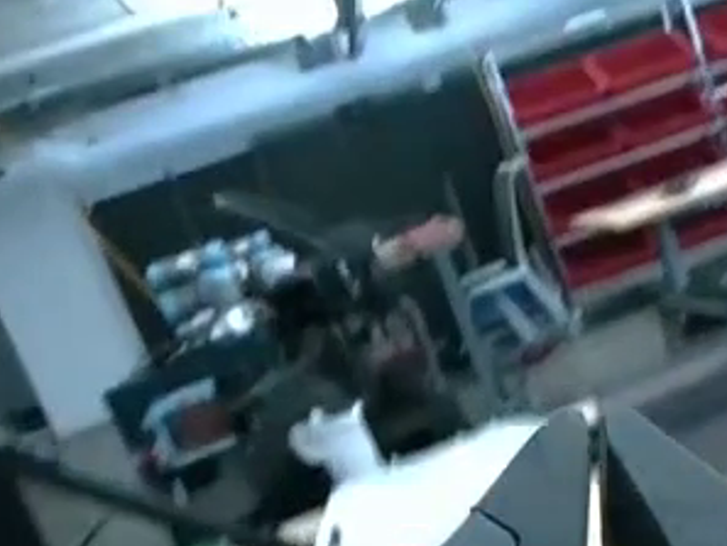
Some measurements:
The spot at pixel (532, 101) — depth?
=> 4.66m
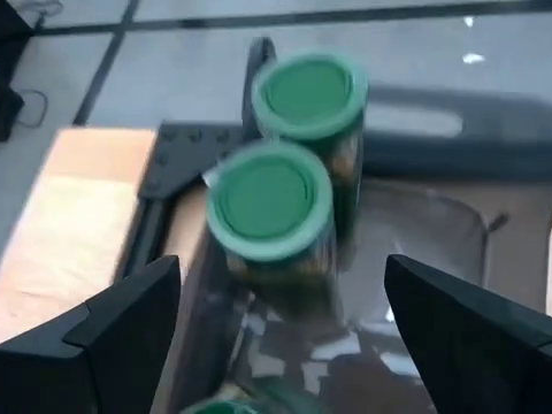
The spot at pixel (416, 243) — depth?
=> 0.22m
